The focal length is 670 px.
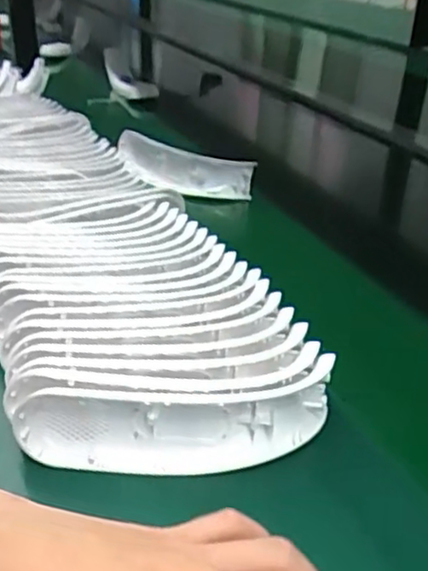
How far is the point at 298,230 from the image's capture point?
0.807 meters

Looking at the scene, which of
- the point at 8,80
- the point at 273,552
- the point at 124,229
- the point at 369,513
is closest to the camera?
the point at 273,552

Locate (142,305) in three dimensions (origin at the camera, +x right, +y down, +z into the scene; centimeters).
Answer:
(-5.2, 1.4, 48.1)

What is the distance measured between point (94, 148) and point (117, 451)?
1.692 feet

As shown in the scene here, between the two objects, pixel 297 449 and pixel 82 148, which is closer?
pixel 297 449

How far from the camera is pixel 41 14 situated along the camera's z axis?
186.5 centimetres

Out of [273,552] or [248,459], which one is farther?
[248,459]

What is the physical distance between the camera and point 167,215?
0.632 meters

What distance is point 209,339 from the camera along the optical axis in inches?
17.17

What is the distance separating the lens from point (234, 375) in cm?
40.7

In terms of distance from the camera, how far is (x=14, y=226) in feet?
1.939

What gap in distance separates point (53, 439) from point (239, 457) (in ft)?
0.376

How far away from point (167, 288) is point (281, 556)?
11.31 inches

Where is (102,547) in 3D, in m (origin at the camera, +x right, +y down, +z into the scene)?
(-0.042, 0.098, 0.239)

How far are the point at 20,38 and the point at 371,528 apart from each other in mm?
1211

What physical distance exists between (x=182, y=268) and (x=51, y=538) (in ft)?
1.054

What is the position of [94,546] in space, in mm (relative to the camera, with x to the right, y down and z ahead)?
(-45, 98, 238)

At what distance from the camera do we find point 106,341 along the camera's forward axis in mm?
429

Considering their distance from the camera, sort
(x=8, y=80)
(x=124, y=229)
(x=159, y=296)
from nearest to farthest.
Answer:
(x=159, y=296) < (x=124, y=229) < (x=8, y=80)

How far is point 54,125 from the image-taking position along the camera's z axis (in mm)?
885

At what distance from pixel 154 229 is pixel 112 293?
0.129 meters

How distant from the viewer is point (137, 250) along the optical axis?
56.4 centimetres

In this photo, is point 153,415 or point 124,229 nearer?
point 153,415
